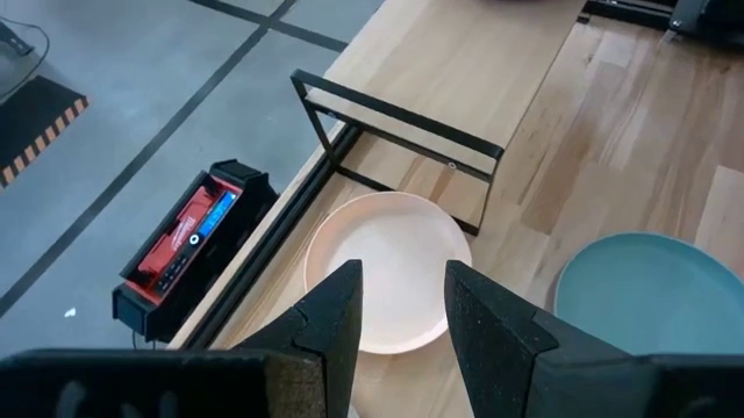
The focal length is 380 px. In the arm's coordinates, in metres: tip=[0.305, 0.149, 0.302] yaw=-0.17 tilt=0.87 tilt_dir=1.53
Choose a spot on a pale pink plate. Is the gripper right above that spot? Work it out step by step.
Pale pink plate: at (384, 279)
Where the gripper would land: (433, 382)
Gap right in the picture ≈ -0.047 m
Gap up in the picture ≈ 0.110 m
Picture right, in the arm's axes = (cos(yaw), sin(yaw)) = (cos(-0.17), sin(-0.17)) = (0.986, -0.169)
Picture up, in the arm's axes = (-sin(yaw), cos(yaw)) = (0.169, 0.986)
Move = gap right × picture right + gap up × picture up = -0.047 × (0.986, -0.169) + 0.110 × (0.169, 0.986) = (-0.028, 0.116) m
Goal = tip + move = (0.305, 0.149) + (-0.028, 0.116) = (0.277, 0.265) m
Length of the move = √((-0.028)² + 0.116²) = 0.119 m
Lined up (within 0.02 m)? 0.119 ≥ 0.02, so no
